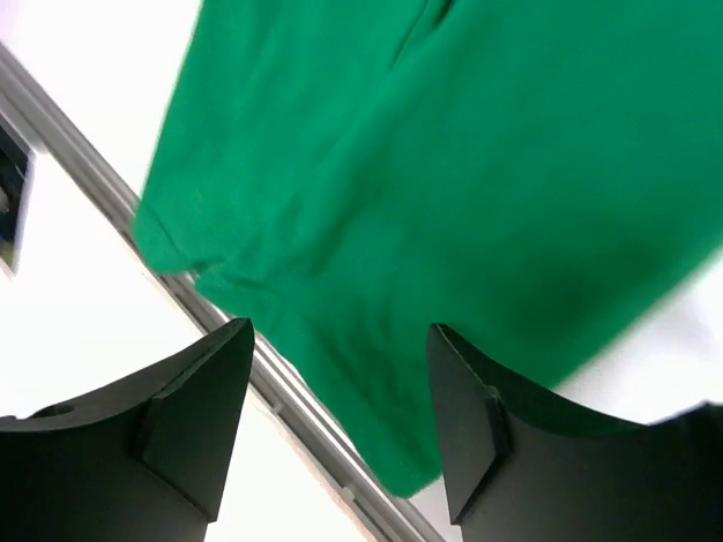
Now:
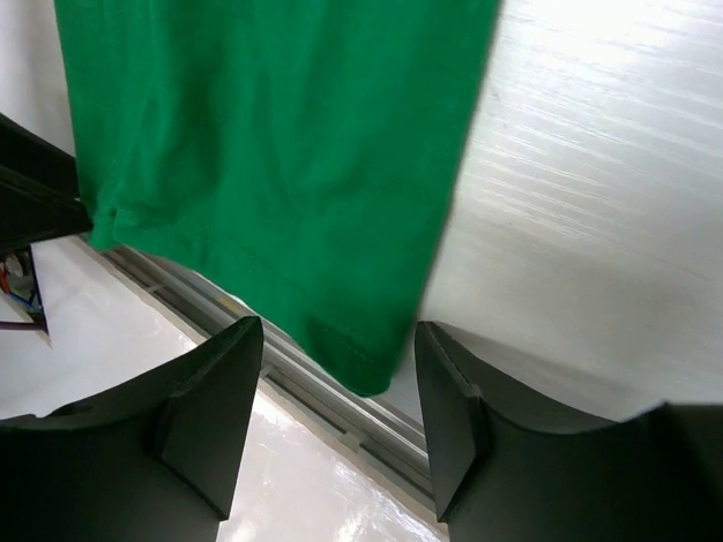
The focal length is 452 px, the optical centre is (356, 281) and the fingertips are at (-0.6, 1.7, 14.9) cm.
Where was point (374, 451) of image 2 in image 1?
[369, 513]
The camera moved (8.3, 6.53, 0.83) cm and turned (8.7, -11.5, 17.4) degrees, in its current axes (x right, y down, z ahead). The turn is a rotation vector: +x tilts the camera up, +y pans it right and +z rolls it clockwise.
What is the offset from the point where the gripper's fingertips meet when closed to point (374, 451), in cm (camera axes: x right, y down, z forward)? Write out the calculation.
Same point in image 1: (369, 513)
Lens distortion: small
Corrected for the turn = (369, 513) rotated by (-8.7, 11.5, -17.4) degrees = (558, 588)
Disparity in x = 558 − 374 = 184 px
Pixels from centre = 558 − 356 = 202 px
Depth = (focal length × move right − pixels from centre × move ahead) / disparity = (452 × 8.3 − 202 × 0.83) / 184 = (3751.6 − 167.66) / 184 = 3583.94 / 184 = 19.5 cm
Right of the camera = (x − centre x) × depth / focal length = (374 − 356) × 19.5 / 452 = 0.8 cm
Down from the camera = (y − centre y) × depth / focal length = (451 − 281) × 19.5 / 452 = 7.3 cm
From the fingertips = (right, down, depth) − fingertips = (0.8, 7.3, 19.5) − (-0.6, 1.7, 14.9) = (1.4, 5.6, 4.6) cm
Between the fingers? no
